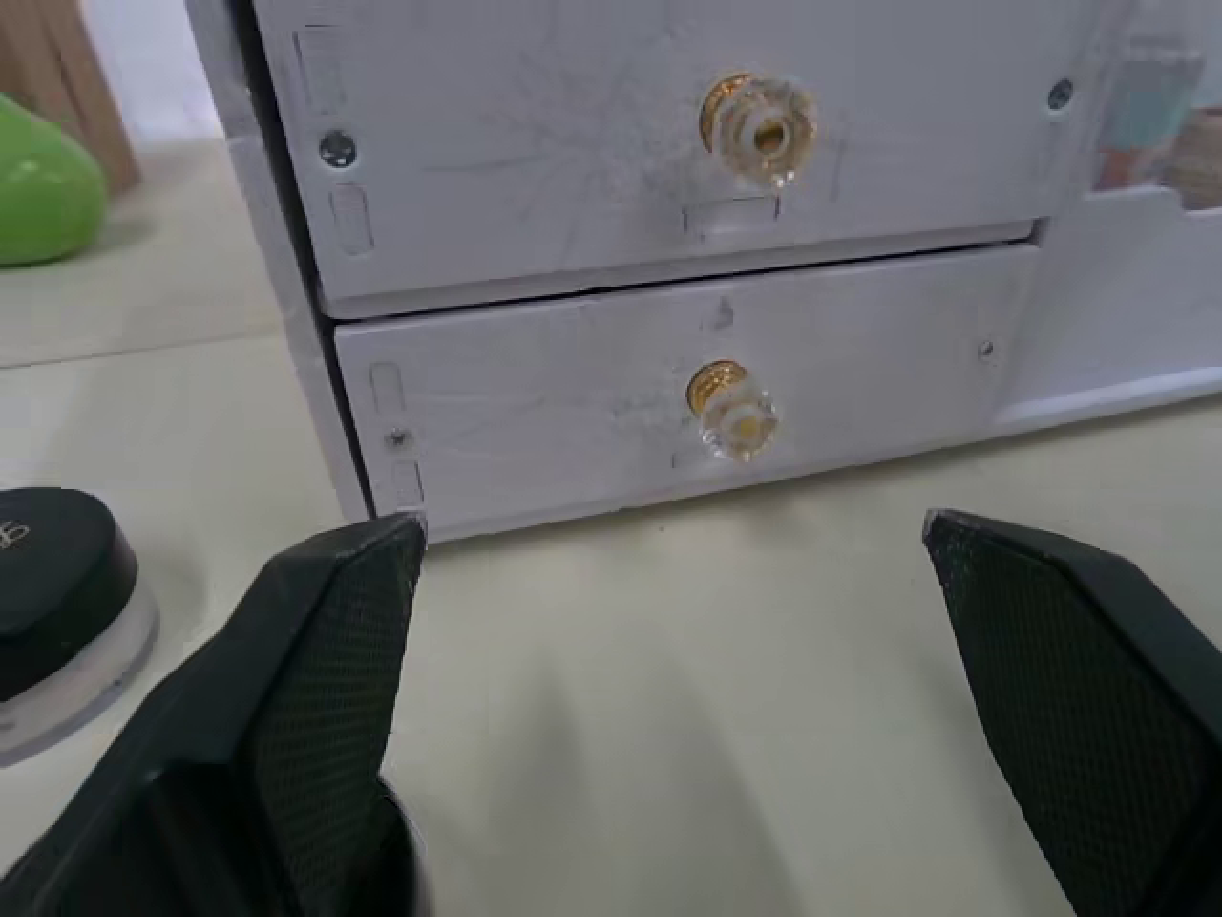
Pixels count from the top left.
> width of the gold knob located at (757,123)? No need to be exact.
roughly 2 centimeters
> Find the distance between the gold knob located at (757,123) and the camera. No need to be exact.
roughly 13 centimeters
